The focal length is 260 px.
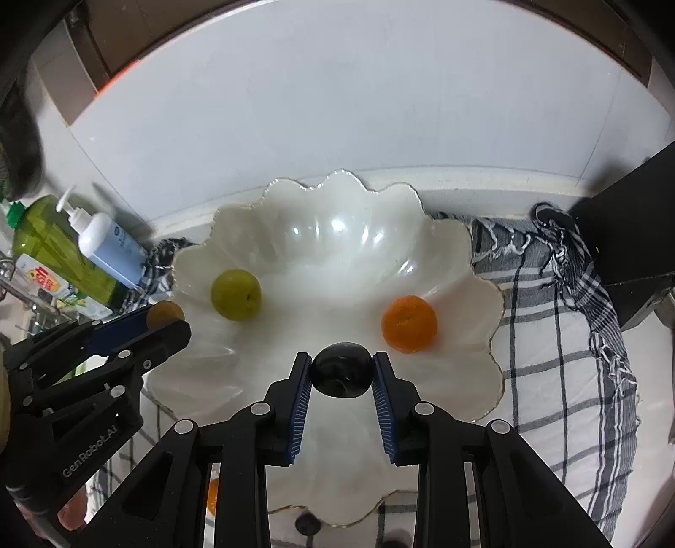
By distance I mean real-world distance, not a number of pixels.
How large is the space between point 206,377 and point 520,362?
0.293 meters

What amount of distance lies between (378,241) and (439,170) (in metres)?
0.105

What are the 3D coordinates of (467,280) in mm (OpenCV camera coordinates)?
(96, -7, 182)

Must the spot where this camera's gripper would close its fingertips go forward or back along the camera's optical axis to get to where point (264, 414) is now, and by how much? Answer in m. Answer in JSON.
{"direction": "back", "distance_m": 0.058}

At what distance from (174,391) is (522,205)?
0.416 metres

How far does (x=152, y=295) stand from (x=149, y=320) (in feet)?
0.653

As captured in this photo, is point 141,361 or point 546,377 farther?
point 546,377

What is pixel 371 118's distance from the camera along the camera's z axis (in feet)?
0.623

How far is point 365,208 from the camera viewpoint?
9.23 inches

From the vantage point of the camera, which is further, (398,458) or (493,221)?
(493,221)

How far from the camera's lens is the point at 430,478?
46 millimetres

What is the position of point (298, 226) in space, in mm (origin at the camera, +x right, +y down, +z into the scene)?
(-43, -64, 253)

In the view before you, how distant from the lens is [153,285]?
28.4cm

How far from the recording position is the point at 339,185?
0.766 ft

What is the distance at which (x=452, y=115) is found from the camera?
0.179 metres

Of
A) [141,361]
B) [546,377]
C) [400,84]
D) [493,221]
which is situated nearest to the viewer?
[141,361]

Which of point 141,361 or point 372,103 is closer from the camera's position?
point 141,361

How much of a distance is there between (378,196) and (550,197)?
230 millimetres

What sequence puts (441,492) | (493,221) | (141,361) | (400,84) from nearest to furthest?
(441,492), (141,361), (400,84), (493,221)

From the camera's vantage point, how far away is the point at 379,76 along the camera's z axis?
15.3cm

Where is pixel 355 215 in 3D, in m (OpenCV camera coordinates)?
(0.013, -0.071, 0.240)

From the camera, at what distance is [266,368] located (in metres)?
0.223

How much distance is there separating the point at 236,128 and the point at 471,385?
281 mm

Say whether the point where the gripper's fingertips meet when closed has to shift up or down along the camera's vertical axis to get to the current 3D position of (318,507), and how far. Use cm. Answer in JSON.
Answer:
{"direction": "down", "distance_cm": 10.1}

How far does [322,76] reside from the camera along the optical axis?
0.499 ft

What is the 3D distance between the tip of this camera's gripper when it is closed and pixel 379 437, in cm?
9.3

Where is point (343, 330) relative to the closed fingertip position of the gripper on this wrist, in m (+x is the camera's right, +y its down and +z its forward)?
(0.001, -0.001, 0.101)
